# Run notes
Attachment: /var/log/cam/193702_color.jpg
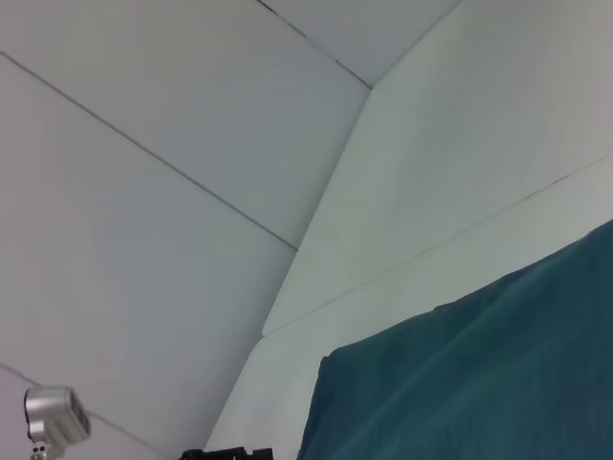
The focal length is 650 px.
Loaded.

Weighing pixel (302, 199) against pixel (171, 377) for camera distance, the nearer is pixel (171, 377).
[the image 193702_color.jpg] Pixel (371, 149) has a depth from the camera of 1117 mm.
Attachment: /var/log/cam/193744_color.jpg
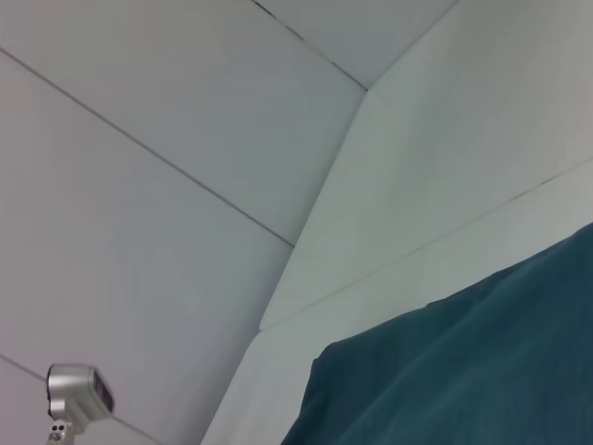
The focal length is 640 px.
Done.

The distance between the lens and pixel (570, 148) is 538 mm.
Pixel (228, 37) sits 1217 mm from the camera.
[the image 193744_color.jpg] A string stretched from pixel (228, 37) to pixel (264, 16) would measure 95 mm.
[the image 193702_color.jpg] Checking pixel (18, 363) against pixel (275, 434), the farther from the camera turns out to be pixel (18, 363).
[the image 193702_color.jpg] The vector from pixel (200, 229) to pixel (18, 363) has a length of 342 mm.
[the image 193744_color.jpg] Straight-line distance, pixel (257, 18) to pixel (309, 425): 878 mm.
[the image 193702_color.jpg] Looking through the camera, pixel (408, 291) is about 661 mm away.
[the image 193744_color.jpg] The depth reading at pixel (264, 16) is 1260 mm.
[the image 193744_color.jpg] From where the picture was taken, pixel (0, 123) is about 1001 mm away.
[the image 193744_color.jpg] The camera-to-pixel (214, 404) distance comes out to 1045 mm.
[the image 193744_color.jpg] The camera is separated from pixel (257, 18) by 1253 mm.
